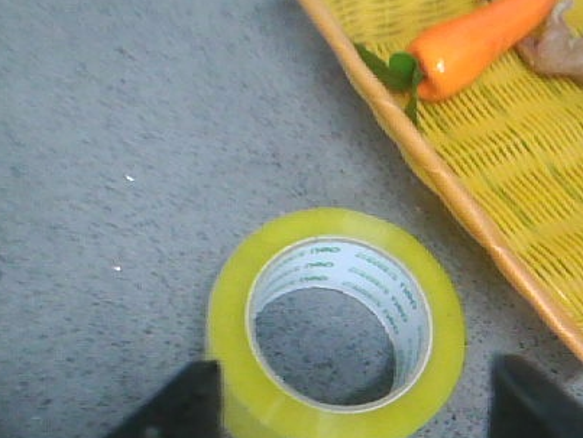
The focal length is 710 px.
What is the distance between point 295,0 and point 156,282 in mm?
211

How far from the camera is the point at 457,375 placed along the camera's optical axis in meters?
0.30

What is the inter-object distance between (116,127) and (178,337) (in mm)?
121

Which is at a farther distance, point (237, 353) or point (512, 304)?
point (512, 304)

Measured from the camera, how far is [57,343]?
322 mm

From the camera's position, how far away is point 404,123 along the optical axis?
351mm

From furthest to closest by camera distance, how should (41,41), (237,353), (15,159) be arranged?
(41,41), (15,159), (237,353)

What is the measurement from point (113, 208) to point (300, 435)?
154 mm

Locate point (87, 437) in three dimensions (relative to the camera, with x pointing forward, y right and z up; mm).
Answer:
(304, -84, -91)

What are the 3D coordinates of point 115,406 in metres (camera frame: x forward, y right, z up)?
(0.312, -0.075, -0.081)

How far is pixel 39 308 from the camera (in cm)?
32.9

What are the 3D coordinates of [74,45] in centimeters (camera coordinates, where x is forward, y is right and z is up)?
(40.8, -11.7, 9.4)

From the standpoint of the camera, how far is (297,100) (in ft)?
1.36

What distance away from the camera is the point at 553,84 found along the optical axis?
1.468 ft

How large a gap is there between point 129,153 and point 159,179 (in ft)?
0.07

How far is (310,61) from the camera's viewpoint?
1.412ft

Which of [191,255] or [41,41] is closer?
[191,255]

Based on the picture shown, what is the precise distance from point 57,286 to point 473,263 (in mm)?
208

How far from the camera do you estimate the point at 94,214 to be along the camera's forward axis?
0.36 meters

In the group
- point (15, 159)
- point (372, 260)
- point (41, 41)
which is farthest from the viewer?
point (41, 41)

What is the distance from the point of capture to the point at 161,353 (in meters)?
0.33

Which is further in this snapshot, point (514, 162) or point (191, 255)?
point (514, 162)

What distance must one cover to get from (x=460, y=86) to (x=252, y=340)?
21.2cm
